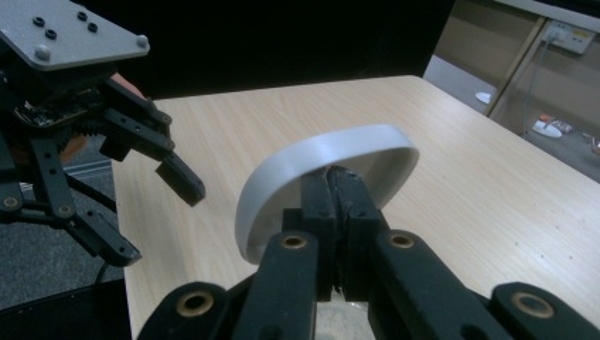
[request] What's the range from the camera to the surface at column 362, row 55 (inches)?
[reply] 41.0 in
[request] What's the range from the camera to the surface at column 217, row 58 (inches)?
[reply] 32.0 in
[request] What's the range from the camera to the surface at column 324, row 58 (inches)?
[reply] 38.4 in
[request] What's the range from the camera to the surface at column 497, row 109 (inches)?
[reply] 59.3 in
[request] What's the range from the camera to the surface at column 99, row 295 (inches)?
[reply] 14.9 in
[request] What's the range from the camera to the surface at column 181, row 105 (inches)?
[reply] 17.3 in
